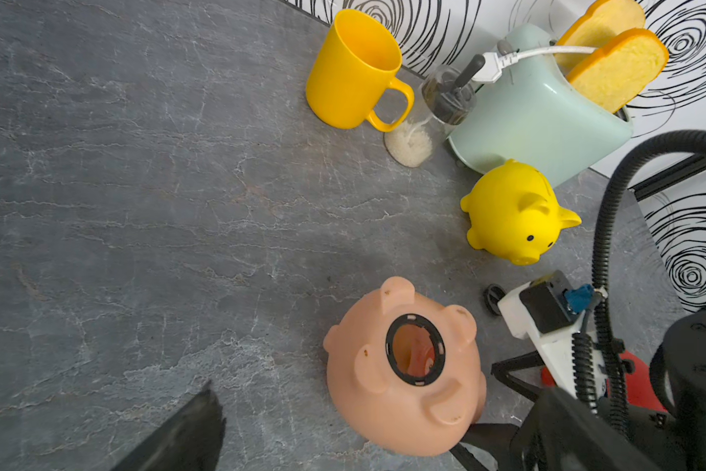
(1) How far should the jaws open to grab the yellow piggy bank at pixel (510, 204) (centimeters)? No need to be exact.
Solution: 11 centimeters
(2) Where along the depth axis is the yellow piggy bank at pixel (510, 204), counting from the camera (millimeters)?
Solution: 396 millimeters
